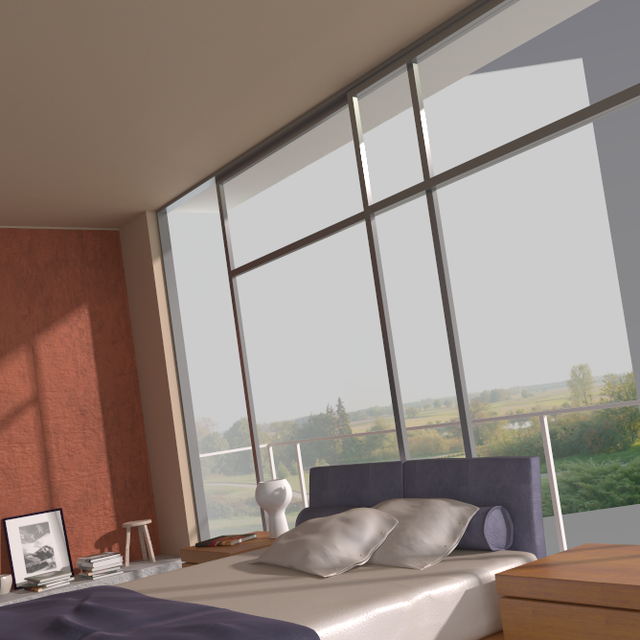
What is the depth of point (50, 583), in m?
6.43
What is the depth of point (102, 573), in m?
6.66
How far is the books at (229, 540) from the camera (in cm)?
520.3
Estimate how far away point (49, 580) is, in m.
6.42
